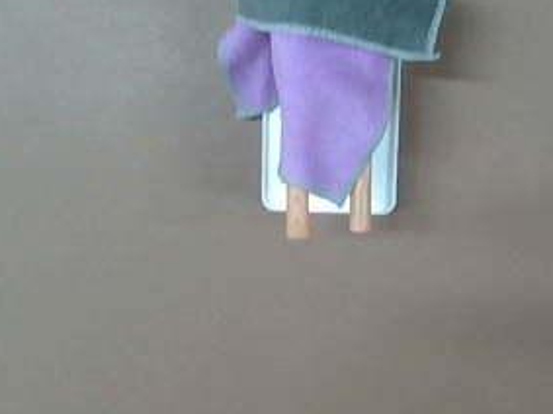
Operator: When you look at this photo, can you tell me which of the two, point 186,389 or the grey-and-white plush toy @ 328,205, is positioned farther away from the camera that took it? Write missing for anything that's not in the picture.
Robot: missing
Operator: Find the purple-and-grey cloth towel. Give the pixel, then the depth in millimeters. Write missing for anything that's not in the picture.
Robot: 319,45, 467 millimetres
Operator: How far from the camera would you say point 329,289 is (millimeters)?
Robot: 616 millimetres
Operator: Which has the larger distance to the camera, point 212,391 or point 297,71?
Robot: point 212,391
